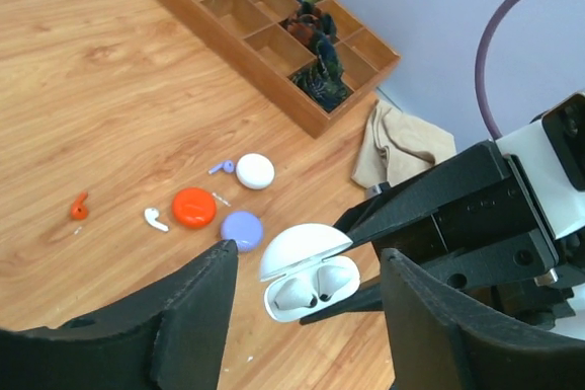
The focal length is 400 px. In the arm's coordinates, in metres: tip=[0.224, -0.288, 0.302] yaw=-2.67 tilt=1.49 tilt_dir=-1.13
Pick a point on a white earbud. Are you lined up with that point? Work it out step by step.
White earbud: at (296, 294)
Going straight down, the gripper lands at: (273, 290)
Offset right in the image ≈ 0.010 m
Offset up in the image ≈ -0.001 m
Image right, in the arm's axes = (cos(yaw), sin(yaw)) = (cos(-2.67), sin(-2.67)) = (-0.891, -0.454)
Image up, in the arm's axes = (-sin(yaw), cos(yaw)) = (0.454, -0.891)
Move = offset right * image right + offset up * image up = 0.010 * (-0.891, -0.454) + (-0.001) * (0.454, -0.891) = (-0.009, -0.004) m
Target = tip + move = (0.224, -0.288) + (-0.009, -0.004) = (0.215, -0.292) m
Distance to move = sqrt((-0.009)^2 + (-0.004)^2) = 0.010 m
Lined up (within 0.02 m)? 0.010 < 0.02, so yes
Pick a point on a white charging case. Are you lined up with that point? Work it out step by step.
White charging case: at (305, 248)
Going straight down, the gripper lands at: (273, 290)
Offset right in the image ≈ 0.007 m
Offset up in the image ≈ 0.014 m
Image right, in the arm's axes = (cos(yaw), sin(yaw)) = (cos(-2.67), sin(-2.67)) = (-0.891, -0.454)
Image up, in the arm's axes = (-sin(yaw), cos(yaw)) = (0.454, -0.891)
Move = offset right * image right + offset up * image up = 0.007 * (-0.891, -0.454) + 0.014 * (0.454, -0.891) = (0.000, -0.016) m
Target = tip + move = (0.224, -0.288) + (0.000, -0.016) = (0.224, -0.304) m
Distance to move = sqrt(0.000^2 + (-0.016)^2) = 0.016 m
Lined up (within 0.02 m)? 0.016 < 0.02, so yes
